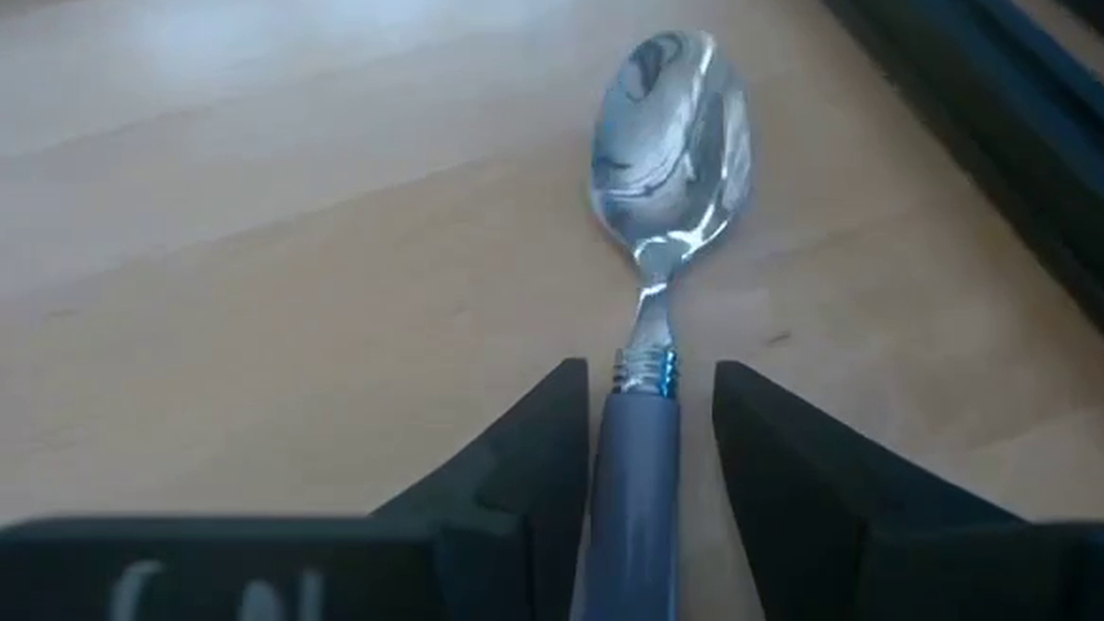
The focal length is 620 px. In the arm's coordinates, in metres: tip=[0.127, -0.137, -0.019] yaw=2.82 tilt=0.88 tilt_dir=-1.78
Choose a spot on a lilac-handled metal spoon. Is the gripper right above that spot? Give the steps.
Lilac-handled metal spoon: at (654, 188)
Going straight down, the gripper lands at: (664, 385)
Gap right in the picture ~ 0.000 m
Gap up in the picture ~ 0.036 m
Picture right, in the arm's axes = (cos(yaw), sin(yaw)) = (cos(2.82), sin(2.82)) = (-0.949, 0.316)
Picture up, in the arm's axes = (-sin(yaw), cos(yaw)) = (-0.316, -0.949)
Move = gap right * picture right + gap up * picture up = 0.000 * (-0.949, 0.316) + 0.036 * (-0.316, -0.949) = (-0.011, -0.034) m
Goal = tip + move = (0.127, -0.137) + (-0.011, -0.034) = (0.116, -0.171) m
Distance to move = sqrt((-0.011)**2 + (-0.034)**2) = 0.036 m
Lined up (within 0.02 m)? 0.036 >= 0.02, so no
